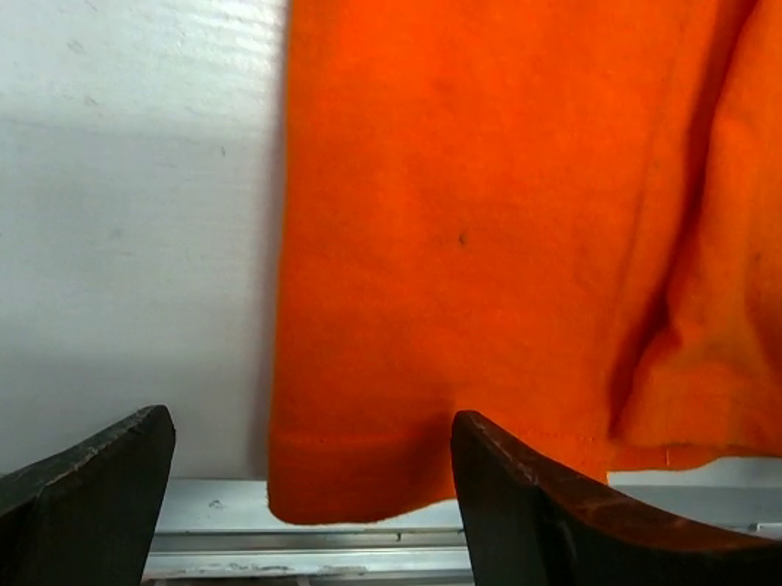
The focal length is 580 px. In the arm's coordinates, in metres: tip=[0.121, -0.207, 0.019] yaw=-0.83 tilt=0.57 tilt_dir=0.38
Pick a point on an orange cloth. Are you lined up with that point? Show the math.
Orange cloth: pixel (521, 174)
Where the gripper would land: (308, 420)
Offset right in the picture ≈ 0.054 m
Offset up in the picture ≈ 0.060 m
Picture right, in the arm's axes = (cos(yaw), sin(yaw)) = (cos(-0.83), sin(-0.83)) = (0.675, -0.738)
Picture up, in the arm's axes = (-sin(yaw), cos(yaw)) = (0.738, 0.675)
Move = offset right * picture right + offset up * picture up = 0.054 * (0.675, -0.738) + 0.060 * (0.738, 0.675) = (0.081, 0.001) m
Target = tip + move = (0.121, -0.207) + (0.081, 0.001) = (0.202, -0.206) m
Distance to move = sqrt(0.081^2 + 0.001^2) = 0.081 m
Lined up (within 0.02 m)? 0.081 >= 0.02, so no
